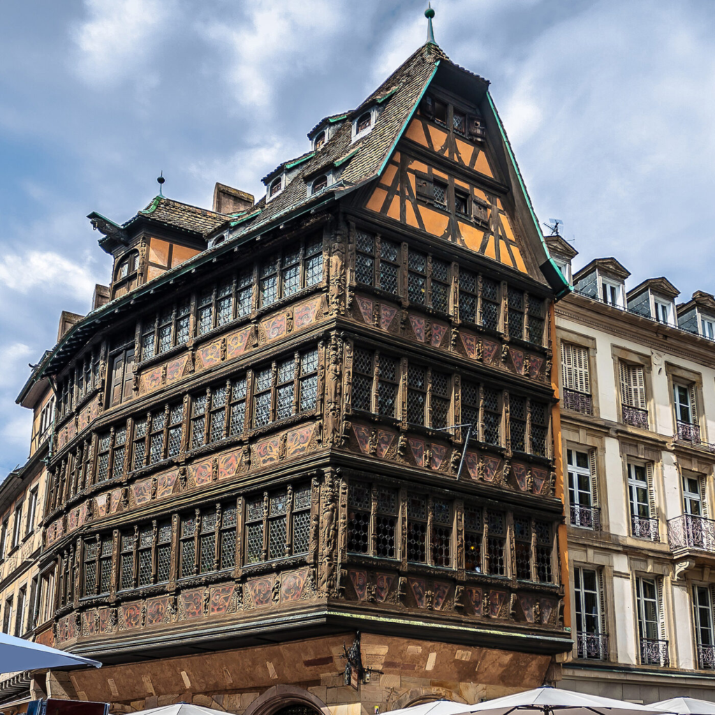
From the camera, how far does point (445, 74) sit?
782 inches

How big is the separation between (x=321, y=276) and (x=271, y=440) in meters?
2.88

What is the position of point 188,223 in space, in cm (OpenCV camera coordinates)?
(-390, -309, 2350)

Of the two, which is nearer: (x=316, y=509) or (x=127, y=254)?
(x=316, y=509)

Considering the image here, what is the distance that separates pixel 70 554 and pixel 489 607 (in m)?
8.92

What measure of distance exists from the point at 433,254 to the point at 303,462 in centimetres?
488

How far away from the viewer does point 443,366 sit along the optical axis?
17.8 meters

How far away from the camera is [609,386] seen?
71.1 ft

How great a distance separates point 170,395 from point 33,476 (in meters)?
11.3

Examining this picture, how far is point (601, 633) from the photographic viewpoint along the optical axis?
63.6ft

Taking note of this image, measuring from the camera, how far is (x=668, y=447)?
2203cm

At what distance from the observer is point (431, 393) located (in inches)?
689

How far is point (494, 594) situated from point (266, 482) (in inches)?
171

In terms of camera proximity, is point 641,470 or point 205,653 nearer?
point 205,653

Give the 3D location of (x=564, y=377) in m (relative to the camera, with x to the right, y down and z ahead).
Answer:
(4.27, 0.41, 21.05)

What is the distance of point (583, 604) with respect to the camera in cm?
1941

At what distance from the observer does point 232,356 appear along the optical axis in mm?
18281

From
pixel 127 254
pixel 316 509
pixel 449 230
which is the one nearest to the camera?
pixel 316 509

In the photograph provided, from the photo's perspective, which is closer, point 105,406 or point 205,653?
point 205,653

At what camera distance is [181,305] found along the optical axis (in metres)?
19.9

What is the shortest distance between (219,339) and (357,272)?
3.15 m

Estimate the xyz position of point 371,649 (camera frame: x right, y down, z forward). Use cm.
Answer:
(22, 442, 1547)

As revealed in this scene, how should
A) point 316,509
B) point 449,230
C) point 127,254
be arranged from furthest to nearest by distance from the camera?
1. point 127,254
2. point 449,230
3. point 316,509
